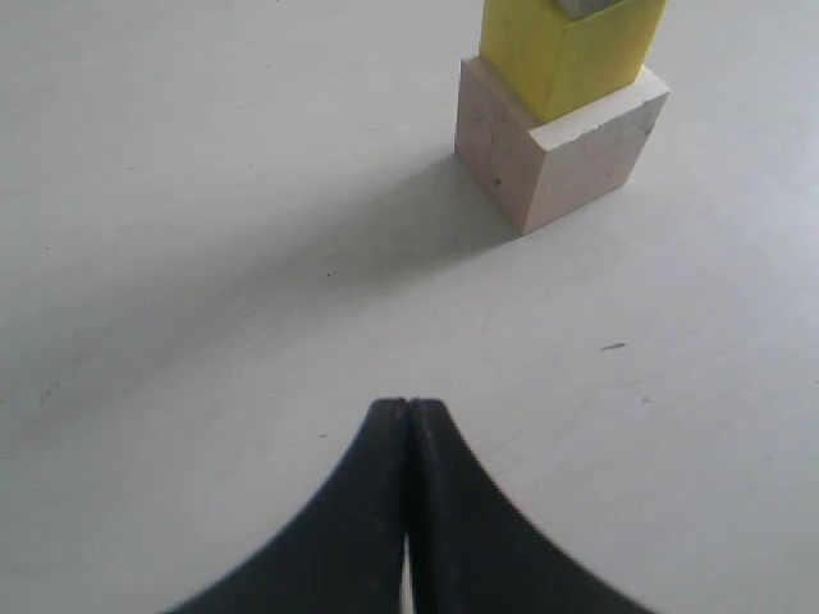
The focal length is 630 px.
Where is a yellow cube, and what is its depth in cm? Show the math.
Location: (561, 63)
Edges: (488, 61), (641, 61)
Apparent size = 641 - 488 = 153 px
Physical size ≈ 7.7 cm
Distance = focal length × physical size / apparent size = 630 × 7.7 / 153 = 31.7 cm
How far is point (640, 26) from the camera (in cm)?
29.7
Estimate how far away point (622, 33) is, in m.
0.29
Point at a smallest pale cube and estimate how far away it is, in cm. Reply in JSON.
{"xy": [541, 172], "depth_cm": 32.7}
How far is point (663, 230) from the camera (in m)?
0.38
